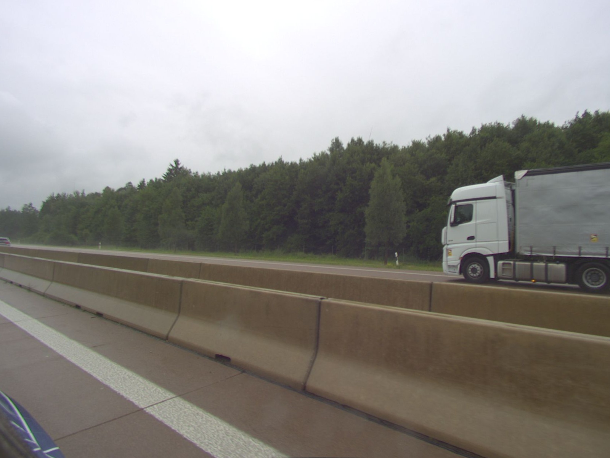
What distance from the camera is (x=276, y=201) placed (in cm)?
6304

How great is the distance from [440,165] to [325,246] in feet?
69.1

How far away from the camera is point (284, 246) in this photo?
60.1m

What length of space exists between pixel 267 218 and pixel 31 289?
5216cm

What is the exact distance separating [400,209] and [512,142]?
24509 millimetres

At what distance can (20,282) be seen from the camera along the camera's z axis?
1121 centimetres

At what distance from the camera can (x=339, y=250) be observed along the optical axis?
52747mm

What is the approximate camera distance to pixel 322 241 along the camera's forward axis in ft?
191

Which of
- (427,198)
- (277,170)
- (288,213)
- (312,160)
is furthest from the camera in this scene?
(277,170)

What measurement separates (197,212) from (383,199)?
51560 mm

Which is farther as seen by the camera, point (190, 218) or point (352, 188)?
point (190, 218)

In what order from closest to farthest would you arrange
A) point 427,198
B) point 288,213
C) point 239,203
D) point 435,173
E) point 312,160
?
point 427,198 < point 435,173 < point 239,203 < point 288,213 < point 312,160

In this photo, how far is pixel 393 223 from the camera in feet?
117

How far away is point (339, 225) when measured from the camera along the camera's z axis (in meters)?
52.6

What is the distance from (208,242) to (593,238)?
217ft

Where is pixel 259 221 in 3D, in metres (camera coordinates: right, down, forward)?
(-7.79, -1.29, 65.88)

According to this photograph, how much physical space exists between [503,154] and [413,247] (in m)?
14.9

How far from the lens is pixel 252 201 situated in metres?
77.0

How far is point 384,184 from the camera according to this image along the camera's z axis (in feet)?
120

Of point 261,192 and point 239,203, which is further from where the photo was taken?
point 261,192

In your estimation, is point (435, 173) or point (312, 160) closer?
point (435, 173)

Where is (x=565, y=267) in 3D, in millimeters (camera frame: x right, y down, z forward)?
(8517, 1231, 12090)

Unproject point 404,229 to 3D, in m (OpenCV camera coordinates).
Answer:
(9.77, 0.04, 36.91)
